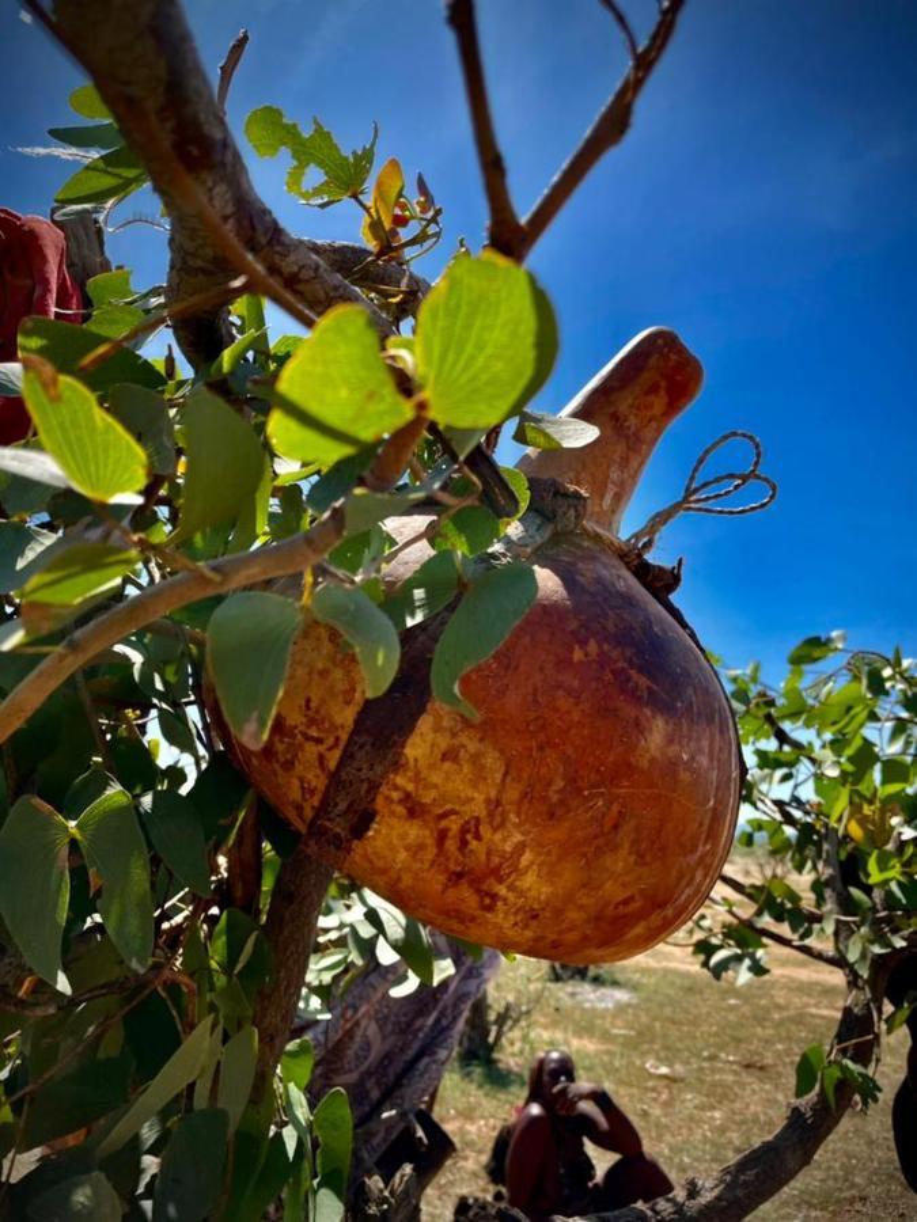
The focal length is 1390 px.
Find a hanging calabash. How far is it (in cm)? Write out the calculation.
Position in the image: (549, 731)
Endpoints: (462, 937), (685, 350)
Size in pixels = √((685 − 462)² + (937 − 350)²) = 628 px
Real size ≈ 28.9 cm
Depth = focal length × real size ÷ size in pixels = 1390 × 28.9 ÷ 628 = 64.0 cm
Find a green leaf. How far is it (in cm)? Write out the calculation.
Position in the image: (120, 873)
Endpoints: (110, 782), (140, 971)
Size in pixels = √((140 − 110)² + (971 − 782)²) = 191 px
Real size ≈ 8.0 cm
Depth = focal length × real size ÷ size in pixels = 1390 × 8.0 ÷ 191 = 58.2 cm
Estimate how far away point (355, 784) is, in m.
0.63
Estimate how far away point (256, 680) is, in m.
0.41
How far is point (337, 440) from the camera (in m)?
0.40
